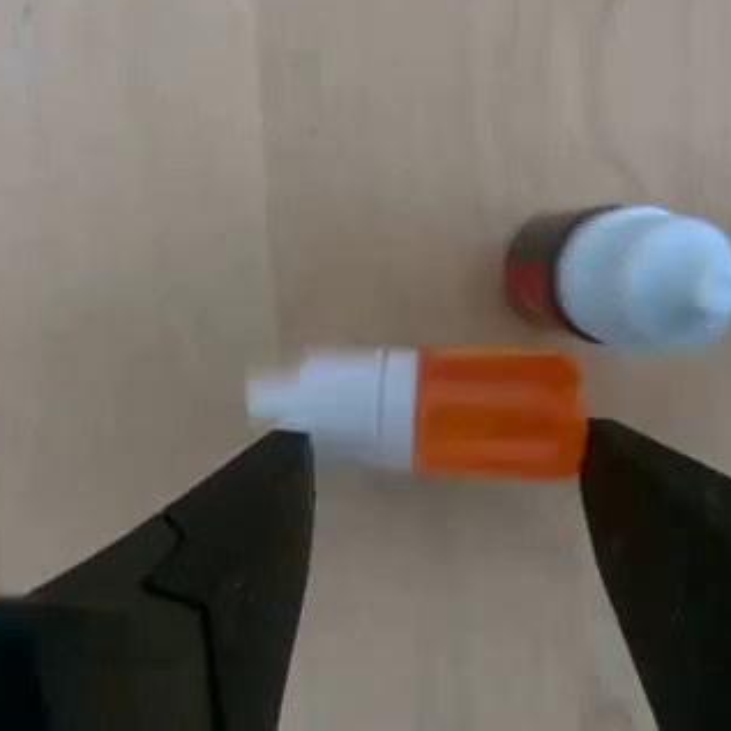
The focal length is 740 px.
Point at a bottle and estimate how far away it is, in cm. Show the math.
Location: (448, 409)
Endpoints: (247, 401), (585, 418)
Apparent size = sqrt((585 - 247)^2 + (418 - 401)^2) = 338 px
Physical size: about 4.7 cm
Distance from the camera = focal length * physical size / apparent size = 740 * 4.7 / 338 = 10.3 cm
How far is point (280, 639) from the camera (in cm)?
8.3
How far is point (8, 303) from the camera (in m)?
0.108
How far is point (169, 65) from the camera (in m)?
0.108
